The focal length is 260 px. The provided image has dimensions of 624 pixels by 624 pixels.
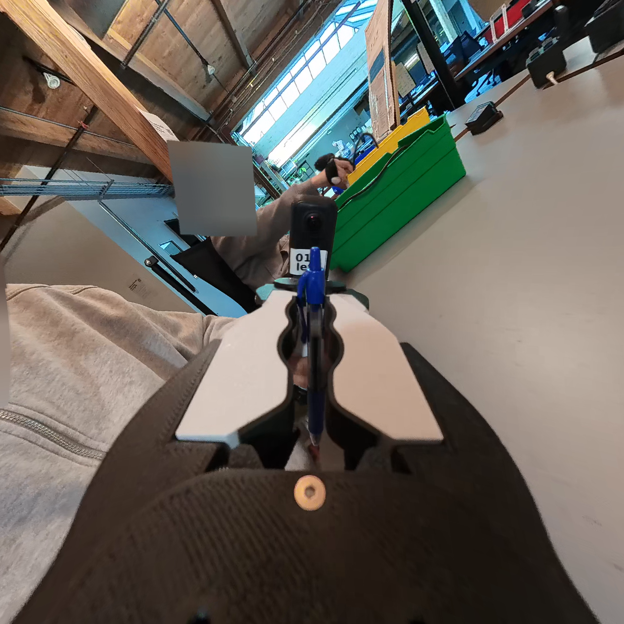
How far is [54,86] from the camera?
98.76 inches

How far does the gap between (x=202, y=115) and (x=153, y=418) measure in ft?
20.280

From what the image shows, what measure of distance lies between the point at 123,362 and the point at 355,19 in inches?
287.20

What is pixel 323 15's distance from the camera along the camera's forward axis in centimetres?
464.7

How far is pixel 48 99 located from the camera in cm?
281.4

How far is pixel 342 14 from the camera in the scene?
4854mm

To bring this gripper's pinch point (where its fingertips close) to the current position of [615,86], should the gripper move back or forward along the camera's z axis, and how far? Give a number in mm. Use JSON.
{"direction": "forward", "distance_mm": 174}

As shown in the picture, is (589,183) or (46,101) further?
(46,101)

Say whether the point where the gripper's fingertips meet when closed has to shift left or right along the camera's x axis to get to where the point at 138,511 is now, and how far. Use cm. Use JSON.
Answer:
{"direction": "left", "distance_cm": 3.3}

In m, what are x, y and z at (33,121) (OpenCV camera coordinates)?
(-2.975, -2.043, 2.802)

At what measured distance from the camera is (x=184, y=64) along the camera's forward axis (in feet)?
12.715

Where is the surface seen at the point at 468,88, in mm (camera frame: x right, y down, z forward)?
(1872, -2667, 3125)

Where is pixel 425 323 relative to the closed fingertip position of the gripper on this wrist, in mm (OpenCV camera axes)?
(110, 18, 106)

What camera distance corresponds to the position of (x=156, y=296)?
394.7 cm

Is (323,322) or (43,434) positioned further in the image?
(43,434)

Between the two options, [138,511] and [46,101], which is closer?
[138,511]

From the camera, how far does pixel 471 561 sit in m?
0.043

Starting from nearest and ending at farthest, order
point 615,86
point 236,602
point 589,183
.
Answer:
point 236,602 < point 589,183 < point 615,86

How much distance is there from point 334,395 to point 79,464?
0.246 metres

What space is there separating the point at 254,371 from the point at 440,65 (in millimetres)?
1813

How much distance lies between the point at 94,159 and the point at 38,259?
5.578ft

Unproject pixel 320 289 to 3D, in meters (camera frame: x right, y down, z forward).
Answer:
(0.005, -0.012, 0.134)

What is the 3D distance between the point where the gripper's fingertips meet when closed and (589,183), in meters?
0.285

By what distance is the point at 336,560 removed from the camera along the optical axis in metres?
0.042

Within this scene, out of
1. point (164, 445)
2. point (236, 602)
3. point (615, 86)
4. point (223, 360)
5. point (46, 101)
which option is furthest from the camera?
point (46, 101)

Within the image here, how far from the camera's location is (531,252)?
224mm

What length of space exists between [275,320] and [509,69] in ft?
11.786
